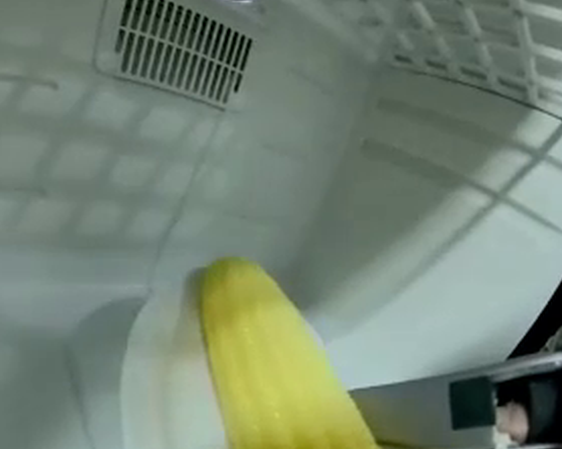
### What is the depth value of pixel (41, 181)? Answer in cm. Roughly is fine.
14 centimeters.

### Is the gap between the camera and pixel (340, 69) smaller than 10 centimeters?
No.

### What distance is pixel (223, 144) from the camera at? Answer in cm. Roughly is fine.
22 centimeters.

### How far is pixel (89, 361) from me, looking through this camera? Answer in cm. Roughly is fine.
13 centimeters.

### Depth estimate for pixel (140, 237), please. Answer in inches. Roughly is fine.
8 inches.

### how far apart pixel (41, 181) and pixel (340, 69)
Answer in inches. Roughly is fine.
10 inches.

